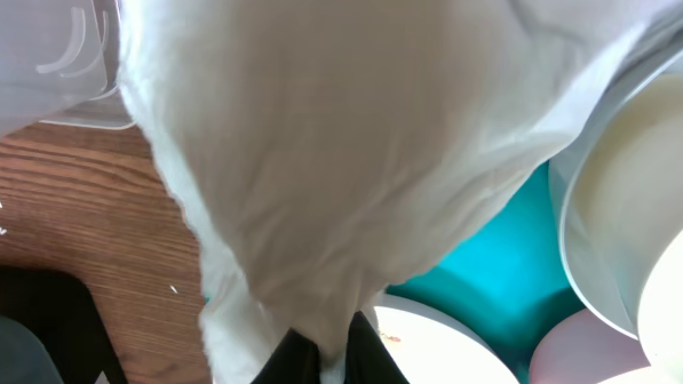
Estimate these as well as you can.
What's the camera's distance to the point at (386, 174)? Give it in millimeters. Digits only.
148
What's the camera's distance to the point at (55, 308)? Give it in millimeters. Digits only.
220
Now find how far the point at (577, 260) is from the point at (304, 81). Give it in millimeters. Digits only.
115
What is the depth value of the point at (167, 194)? Give it in millimeters. Digits only.
197
Looking at this photo, is the point at (617, 113) or the point at (347, 31) farther from where the picture was taken?
point at (347, 31)
